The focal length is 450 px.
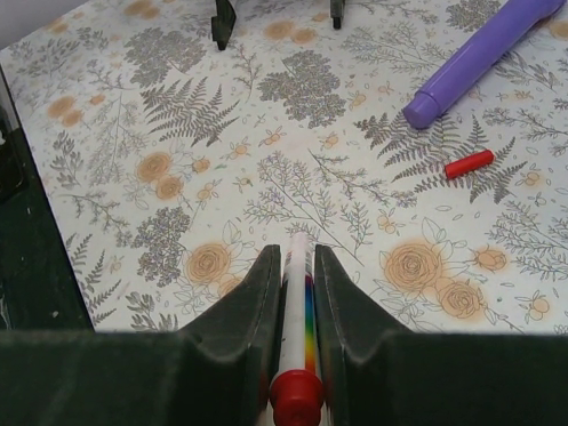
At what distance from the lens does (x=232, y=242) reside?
39.5cm

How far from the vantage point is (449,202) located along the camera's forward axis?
0.355 meters

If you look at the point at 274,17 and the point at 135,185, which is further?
the point at 274,17

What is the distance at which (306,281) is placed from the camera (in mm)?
129

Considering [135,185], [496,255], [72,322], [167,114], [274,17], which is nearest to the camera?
[496,255]

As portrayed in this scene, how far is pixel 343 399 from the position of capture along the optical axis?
0.057m

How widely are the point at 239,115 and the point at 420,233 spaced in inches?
9.45

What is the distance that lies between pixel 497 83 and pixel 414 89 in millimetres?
77

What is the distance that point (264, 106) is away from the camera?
483mm

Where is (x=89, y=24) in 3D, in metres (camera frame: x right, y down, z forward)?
(-0.307, -0.299, 0.709)

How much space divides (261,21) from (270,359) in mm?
563

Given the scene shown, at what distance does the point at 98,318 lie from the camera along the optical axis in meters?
0.390

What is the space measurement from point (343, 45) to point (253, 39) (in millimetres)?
123

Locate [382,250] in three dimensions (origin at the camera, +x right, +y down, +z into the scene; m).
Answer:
(0.077, 0.029, 0.349)

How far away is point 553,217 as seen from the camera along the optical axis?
1.062ft

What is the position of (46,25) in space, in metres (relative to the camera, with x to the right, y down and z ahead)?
(-0.399, -0.315, 0.754)

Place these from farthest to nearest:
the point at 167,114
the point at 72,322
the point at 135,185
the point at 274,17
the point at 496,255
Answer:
the point at 274,17 → the point at 167,114 → the point at 135,185 → the point at 72,322 → the point at 496,255

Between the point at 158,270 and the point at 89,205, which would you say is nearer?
the point at 158,270

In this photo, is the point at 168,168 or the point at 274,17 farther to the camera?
the point at 274,17

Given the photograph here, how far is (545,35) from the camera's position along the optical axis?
0.427m

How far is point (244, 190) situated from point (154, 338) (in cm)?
39.1

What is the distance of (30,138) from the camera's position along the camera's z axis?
1.880 ft
